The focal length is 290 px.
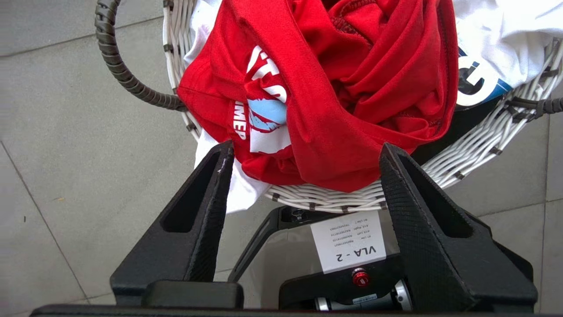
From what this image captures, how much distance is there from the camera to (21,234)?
0.703 meters

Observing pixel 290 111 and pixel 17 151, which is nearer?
pixel 290 111

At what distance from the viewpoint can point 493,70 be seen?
0.265 m

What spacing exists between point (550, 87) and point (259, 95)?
284 millimetres

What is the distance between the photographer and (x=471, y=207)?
0.705 meters

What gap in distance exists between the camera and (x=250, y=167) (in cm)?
27.5

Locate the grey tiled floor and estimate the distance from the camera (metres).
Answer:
[66,132], 0.644 metres

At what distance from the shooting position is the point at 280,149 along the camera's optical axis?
0.229m

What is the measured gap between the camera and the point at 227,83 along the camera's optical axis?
0.768ft

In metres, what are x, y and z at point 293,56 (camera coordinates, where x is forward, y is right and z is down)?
(0.180, 0.007, -0.066)

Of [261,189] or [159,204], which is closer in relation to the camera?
[261,189]

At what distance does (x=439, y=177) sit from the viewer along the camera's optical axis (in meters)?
0.322

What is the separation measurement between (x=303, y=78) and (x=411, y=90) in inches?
3.65

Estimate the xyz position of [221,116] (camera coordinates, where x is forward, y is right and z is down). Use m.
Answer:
(0.260, -0.055, -0.041)

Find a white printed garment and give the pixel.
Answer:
(496, 39)

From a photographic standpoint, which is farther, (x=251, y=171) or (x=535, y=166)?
(x=535, y=166)

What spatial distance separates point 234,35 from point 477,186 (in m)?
0.702

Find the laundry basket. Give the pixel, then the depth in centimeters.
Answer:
(475, 159), 30.7 centimeters

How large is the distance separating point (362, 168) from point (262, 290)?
0.350m

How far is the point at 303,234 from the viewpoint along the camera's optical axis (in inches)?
18.03
